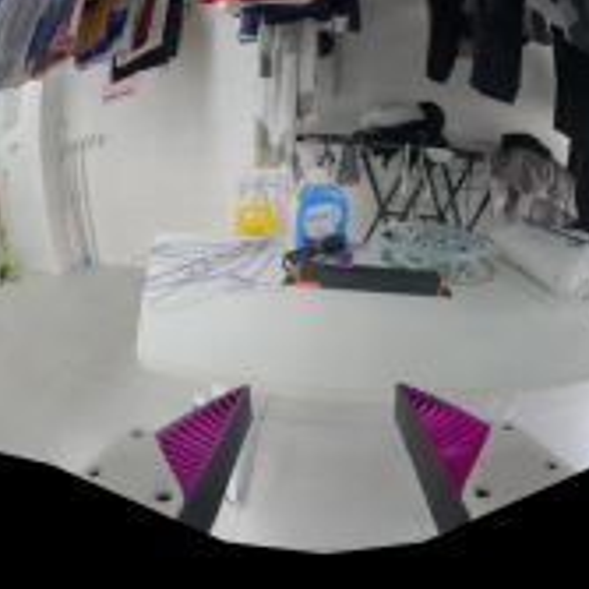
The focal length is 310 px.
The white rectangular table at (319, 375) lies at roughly 438 millimetres from the camera.
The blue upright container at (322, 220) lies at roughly 819 millimetres from the camera.
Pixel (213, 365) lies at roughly 454 millimetres from the camera.
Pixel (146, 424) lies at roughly 1133 millimetres from the camera.
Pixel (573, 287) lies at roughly 526 millimetres from the camera.
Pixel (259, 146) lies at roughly 1224 millimetres from the camera.
